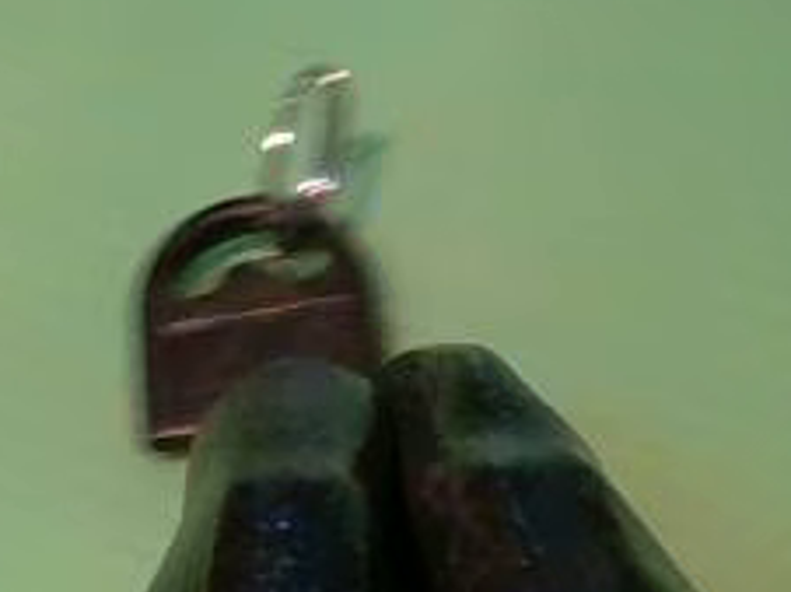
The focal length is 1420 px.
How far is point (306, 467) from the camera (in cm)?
8.2
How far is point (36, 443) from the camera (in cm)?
12.3
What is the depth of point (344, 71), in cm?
14.1
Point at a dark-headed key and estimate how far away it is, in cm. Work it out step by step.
Position in the image: (253, 313)
Opposite edges: (148, 260), (372, 260)
Span in the image = 372 − 148 = 224 px
Physical span ≈ 2.1 cm
Distance from the camera = focal length × physical span / span in the image = 1420 × 2.1 / 224 = 13.3 cm
